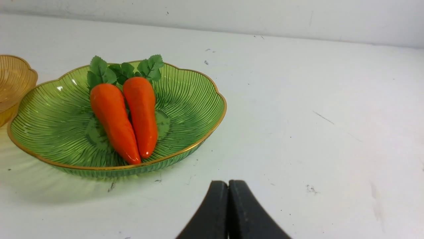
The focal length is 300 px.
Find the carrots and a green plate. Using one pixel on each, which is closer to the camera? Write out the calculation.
Carrots: at (114, 116), depth ≈ 35.7 cm
Green plate: at (192, 96), depth ≈ 44.0 cm
Compare the depths: 35.7 < 44.0
Closer: carrots
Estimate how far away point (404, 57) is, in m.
0.66
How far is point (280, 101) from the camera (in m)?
0.48
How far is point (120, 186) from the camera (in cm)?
31.2
